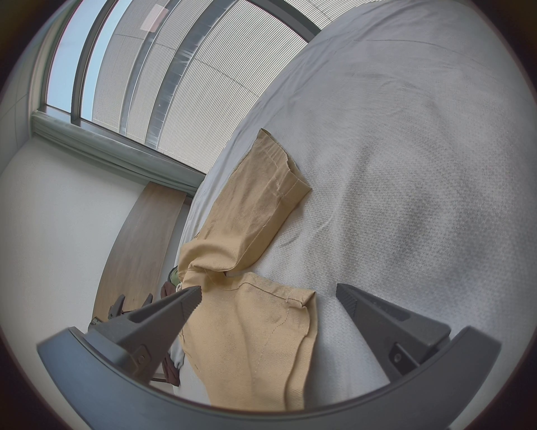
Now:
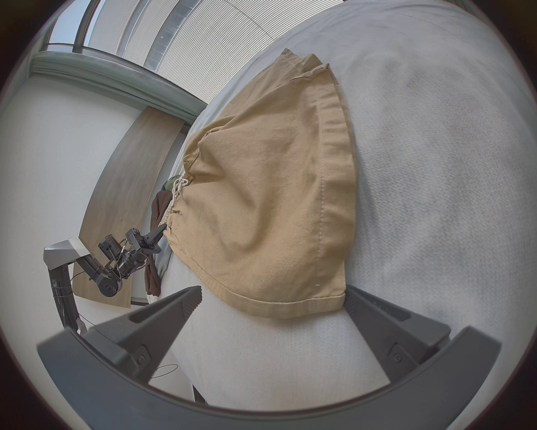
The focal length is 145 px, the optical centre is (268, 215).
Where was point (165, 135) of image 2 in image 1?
[170, 210]
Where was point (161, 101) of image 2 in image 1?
[161, 177]
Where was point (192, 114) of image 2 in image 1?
[193, 186]
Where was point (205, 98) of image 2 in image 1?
[203, 168]
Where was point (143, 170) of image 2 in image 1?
[151, 248]
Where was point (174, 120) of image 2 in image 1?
[176, 194]
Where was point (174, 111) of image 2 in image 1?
[175, 185]
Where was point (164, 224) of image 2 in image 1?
hidden
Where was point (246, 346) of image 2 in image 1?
out of view
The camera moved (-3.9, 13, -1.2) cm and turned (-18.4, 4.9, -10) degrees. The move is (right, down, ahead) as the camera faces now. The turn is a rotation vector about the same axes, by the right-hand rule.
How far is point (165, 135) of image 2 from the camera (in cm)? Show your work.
Same point in image 1: (170, 210)
Lens distortion: too large to triangulate
Estimated depth ≈ 94.0 cm
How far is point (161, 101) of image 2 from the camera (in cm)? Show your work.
Same point in image 1: (161, 177)
Lens distortion: too large to triangulate
Estimated depth ≈ 81.4 cm
